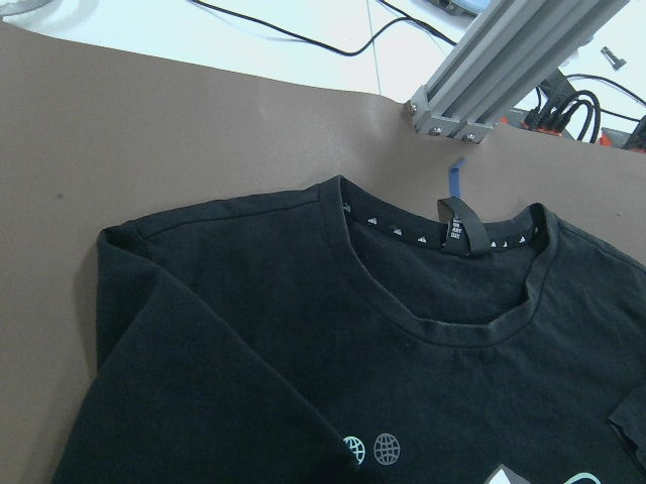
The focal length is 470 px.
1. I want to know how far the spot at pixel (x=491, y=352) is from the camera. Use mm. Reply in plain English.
Measured from the camera, the spot at pixel (x=491, y=352) is 327 millimeters away.
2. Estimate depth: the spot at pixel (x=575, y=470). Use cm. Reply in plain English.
From the viewpoint of this photo, the spot at pixel (x=575, y=470) is 31.7 centimeters away.
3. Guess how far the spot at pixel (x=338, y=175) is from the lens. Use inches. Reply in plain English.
The estimated depth of the spot at pixel (x=338, y=175) from the camera is 12.9 inches.
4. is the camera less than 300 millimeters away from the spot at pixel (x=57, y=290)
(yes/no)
yes
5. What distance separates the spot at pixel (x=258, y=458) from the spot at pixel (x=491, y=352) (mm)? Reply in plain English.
The real-world distance between the spot at pixel (x=258, y=458) and the spot at pixel (x=491, y=352) is approximately 174 millimeters.
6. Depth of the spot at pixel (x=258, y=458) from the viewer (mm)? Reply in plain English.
In this image, the depth of the spot at pixel (x=258, y=458) is roughly 251 millimeters.
